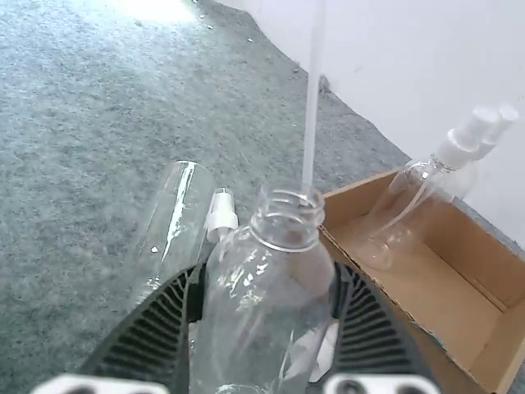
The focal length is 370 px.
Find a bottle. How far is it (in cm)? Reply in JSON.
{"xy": [271, 272], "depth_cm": 11.6}
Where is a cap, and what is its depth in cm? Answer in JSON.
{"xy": [221, 221], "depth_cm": 27.2}
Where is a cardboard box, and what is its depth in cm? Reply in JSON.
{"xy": [456, 290], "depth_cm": 32.7}
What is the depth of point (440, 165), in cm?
28.1
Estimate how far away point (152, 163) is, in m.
0.30
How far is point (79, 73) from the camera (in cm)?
34.8
